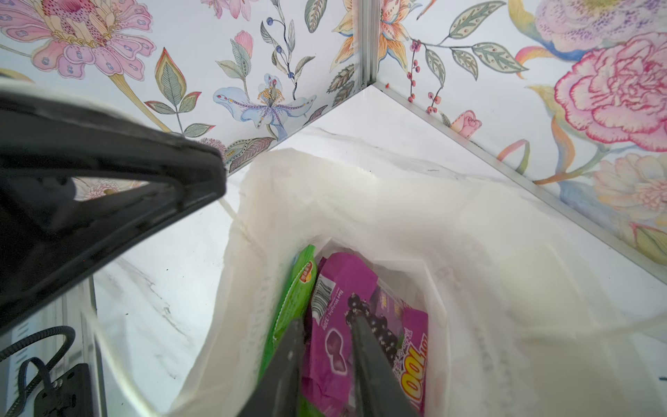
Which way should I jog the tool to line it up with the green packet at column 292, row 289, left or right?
Left.
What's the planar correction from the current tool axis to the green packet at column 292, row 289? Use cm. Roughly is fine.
Left by 3 centimetres and down by 8 centimetres.
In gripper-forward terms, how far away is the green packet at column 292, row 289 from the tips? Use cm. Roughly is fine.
10 centimetres.
